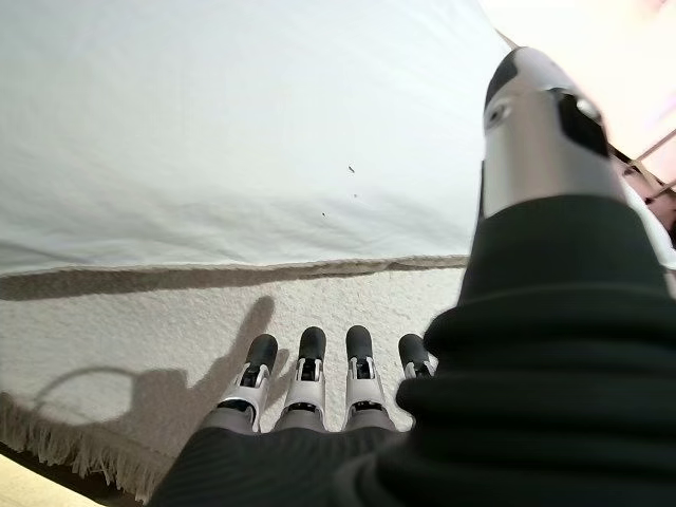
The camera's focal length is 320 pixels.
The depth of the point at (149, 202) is 20.5 cm.
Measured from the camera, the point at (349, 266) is 25.5 cm away.
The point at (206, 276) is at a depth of 26.3 cm.
